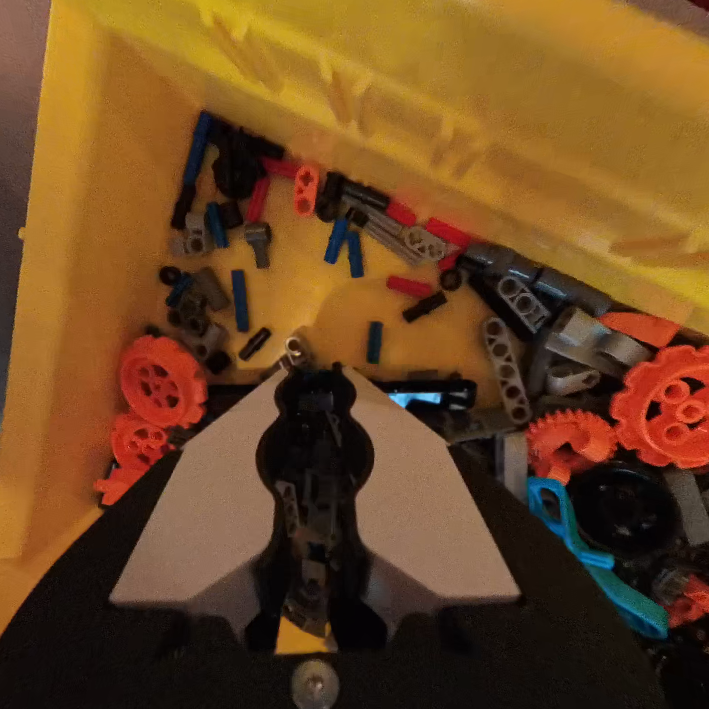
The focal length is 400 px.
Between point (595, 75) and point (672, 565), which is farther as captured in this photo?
point (672, 565)

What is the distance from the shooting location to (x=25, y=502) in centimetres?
13.8

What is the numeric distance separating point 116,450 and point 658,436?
203 millimetres

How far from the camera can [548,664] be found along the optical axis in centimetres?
5.3

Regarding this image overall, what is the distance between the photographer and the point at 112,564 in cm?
6.2

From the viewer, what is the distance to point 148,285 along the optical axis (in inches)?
6.13

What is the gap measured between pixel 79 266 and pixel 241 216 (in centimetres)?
5.7

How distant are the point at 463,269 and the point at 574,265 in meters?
0.03

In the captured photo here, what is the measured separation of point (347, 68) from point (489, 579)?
9.0cm

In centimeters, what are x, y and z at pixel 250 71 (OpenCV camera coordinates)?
(-2.3, -6.0, 9.5)

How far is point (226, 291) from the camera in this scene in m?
0.16

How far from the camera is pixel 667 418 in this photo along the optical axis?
0.14m

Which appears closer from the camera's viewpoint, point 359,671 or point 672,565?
point 359,671

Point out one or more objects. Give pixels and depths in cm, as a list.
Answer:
- yellow bin (361, 28): 6.5 cm

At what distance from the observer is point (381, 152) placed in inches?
4.06

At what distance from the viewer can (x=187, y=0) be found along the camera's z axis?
0.252ft

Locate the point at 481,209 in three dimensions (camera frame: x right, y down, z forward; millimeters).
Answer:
(31, -35, 111)
